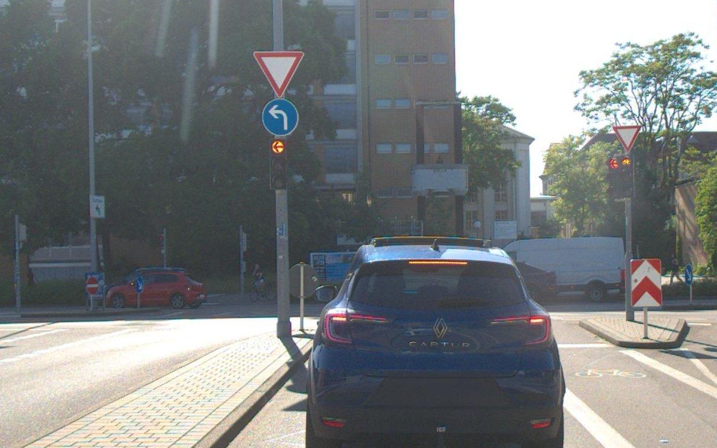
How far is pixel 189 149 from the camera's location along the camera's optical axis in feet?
176

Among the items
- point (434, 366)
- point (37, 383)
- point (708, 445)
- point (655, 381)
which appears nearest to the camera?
point (434, 366)

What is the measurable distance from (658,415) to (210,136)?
1810 inches

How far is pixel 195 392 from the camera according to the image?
31.9 feet

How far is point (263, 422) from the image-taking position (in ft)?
28.1

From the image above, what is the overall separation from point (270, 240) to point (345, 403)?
50.3 meters

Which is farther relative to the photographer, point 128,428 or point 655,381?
point 655,381

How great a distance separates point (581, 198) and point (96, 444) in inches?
2902

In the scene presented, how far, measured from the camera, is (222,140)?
5460 centimetres

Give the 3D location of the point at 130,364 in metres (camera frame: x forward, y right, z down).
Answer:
(13.72, -3.18, 1.88)

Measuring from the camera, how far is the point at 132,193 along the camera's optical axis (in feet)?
171

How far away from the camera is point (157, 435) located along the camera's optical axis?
296 inches

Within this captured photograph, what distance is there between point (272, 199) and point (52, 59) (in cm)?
1355

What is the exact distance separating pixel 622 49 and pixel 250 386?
6579 centimetres

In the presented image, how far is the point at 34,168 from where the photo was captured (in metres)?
57.9

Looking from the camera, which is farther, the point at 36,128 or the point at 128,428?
the point at 36,128

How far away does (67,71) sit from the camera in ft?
202

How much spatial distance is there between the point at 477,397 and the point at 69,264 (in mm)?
67361

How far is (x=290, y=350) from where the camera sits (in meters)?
13.9

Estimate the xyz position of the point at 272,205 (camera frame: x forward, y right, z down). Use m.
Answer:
(55.15, -4.85, -0.98)

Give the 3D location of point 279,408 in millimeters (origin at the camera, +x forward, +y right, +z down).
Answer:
(9320, -753, 1700)

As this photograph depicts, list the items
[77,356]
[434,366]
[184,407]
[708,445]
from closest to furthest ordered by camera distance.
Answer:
[434,366] < [708,445] < [184,407] < [77,356]

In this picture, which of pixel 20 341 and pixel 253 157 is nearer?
pixel 20 341
